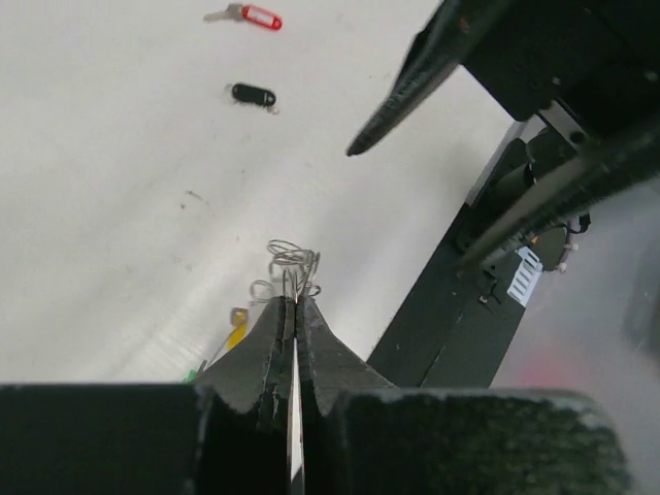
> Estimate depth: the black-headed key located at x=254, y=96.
About 46.7 cm
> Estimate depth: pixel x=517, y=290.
About 51.9 cm
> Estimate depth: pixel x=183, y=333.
About 37.7 cm
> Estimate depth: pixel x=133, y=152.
About 40.8 cm
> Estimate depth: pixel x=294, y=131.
About 47.4 cm
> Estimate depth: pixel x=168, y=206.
About 40.4 cm
